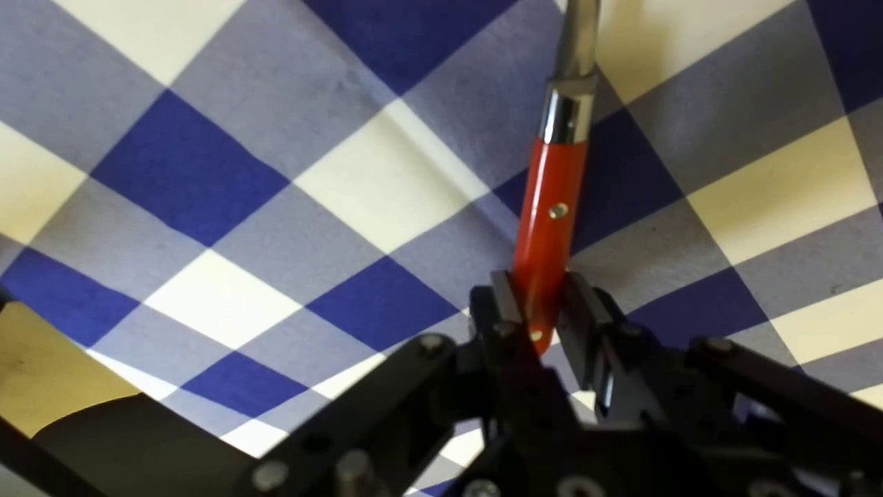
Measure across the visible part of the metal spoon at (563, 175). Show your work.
Actual size ≈ 1.5 cm
Edges: (528, 170), (583, 179)
Size in the image = √((583 − 528)² + (179 − 170)²) = 56 px
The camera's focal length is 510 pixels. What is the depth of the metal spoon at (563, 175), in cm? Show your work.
Distance from the camera = focal length × actual size ÷ size in the image = 510 × 1.5 ÷ 56 = 13.7 cm
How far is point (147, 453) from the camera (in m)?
0.975
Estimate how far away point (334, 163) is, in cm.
15.1
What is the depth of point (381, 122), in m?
0.142
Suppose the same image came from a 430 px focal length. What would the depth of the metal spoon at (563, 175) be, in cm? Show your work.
Distance from the camera = focal length × actual size ÷ size in the image = 430 × 1.5 ÷ 56 = 11.5 cm
